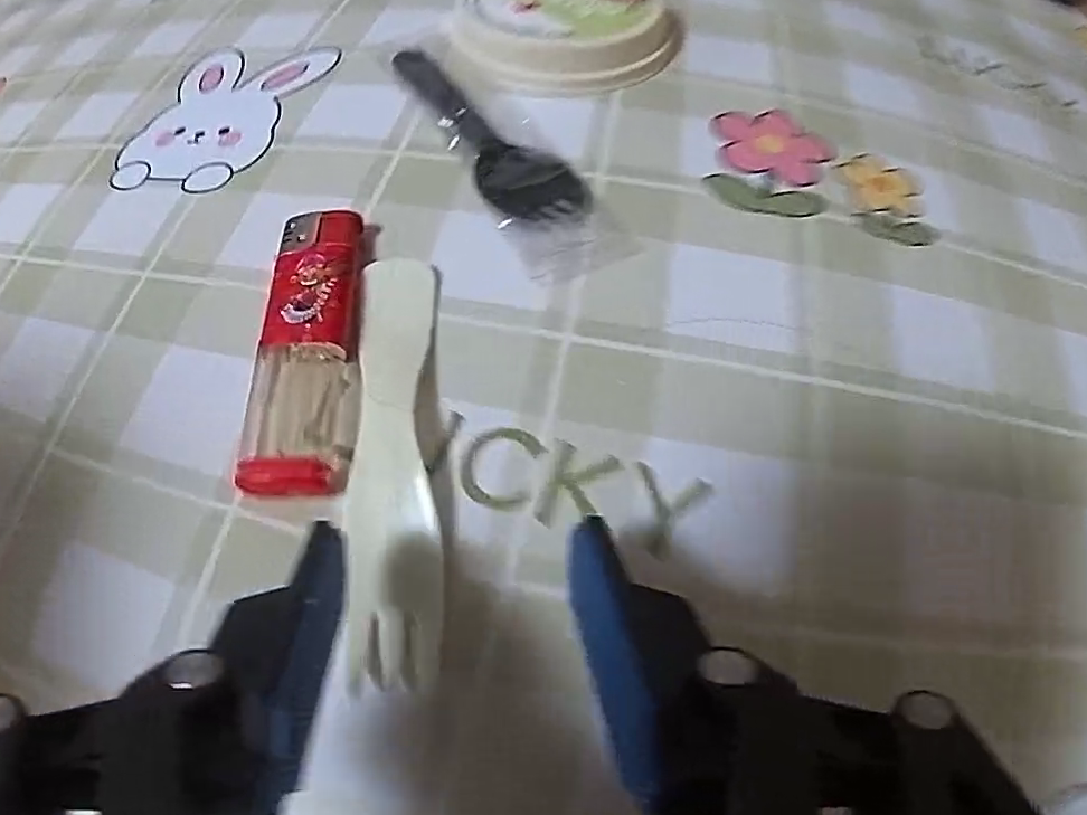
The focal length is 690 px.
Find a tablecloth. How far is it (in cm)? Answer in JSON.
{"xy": [850, 438], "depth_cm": 14.7}
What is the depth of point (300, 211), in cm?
20.8
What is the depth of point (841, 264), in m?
0.176
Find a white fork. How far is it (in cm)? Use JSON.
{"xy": [394, 438], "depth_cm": 16.1}
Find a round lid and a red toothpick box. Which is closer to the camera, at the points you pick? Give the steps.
Round lid: pixel (565, 13), depth ≈ 22.8 cm
Red toothpick box: pixel (308, 360), depth ≈ 16.7 cm
Compare the depths: 16.7 < 22.8
Closer: red toothpick box
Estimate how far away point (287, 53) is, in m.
0.266
